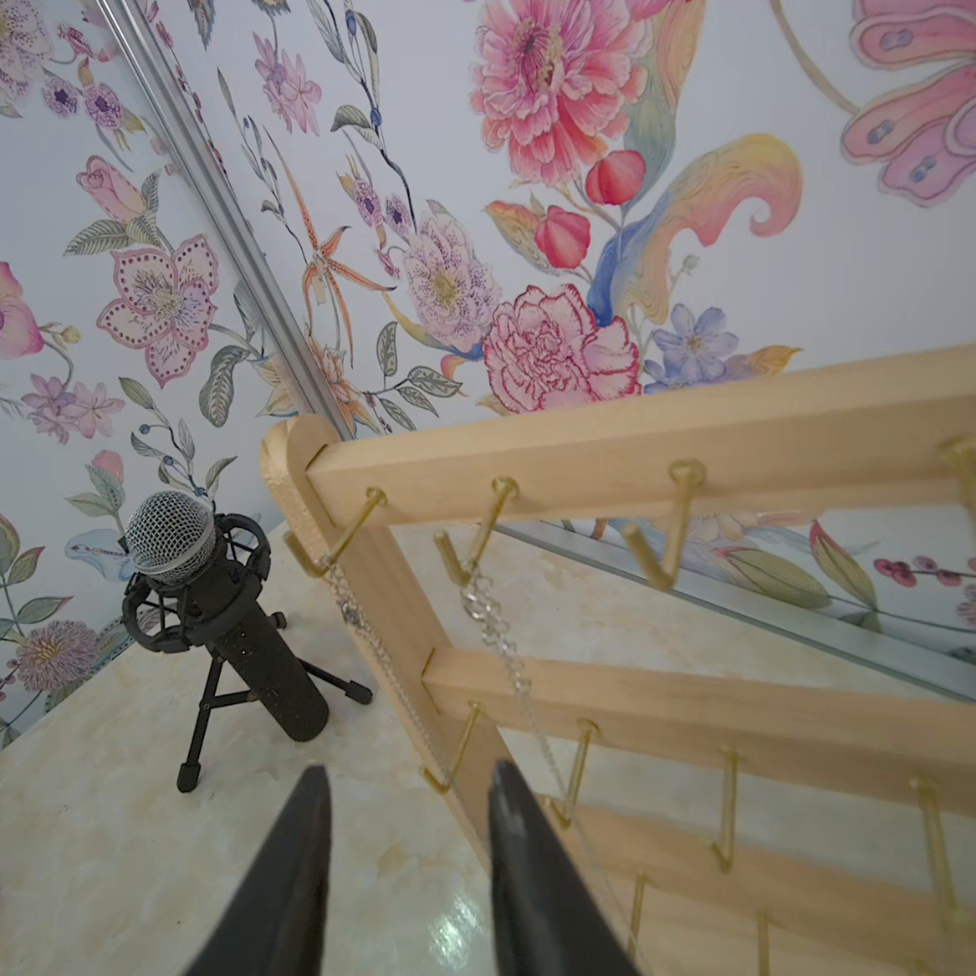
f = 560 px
Gripper needs to go left or right to reach the tripod at (350, 687)? Tell me briefly. Answer: Should be left.
Gripper needs to go left or right to reach the gold-hooked wooden jewelry display stand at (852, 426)? Tell me briefly. Answer: Should be right.
How far does the TCP still need to travel forward to reach the level of the tripod at (350, 687) (cm)? Roughly is fine. Tell me briefly. Answer: I'd say 28 cm.
distance camera the gold-hooked wooden jewelry display stand
Use cm. Roughly is fine. Tell me briefly. Answer: Close to 9 cm.
Looking at this wrist-camera photo, should the end effector go up or down to be pointed right at the gold-hooked wooden jewelry display stand? Tell me briefly. Answer: Nudge it up.
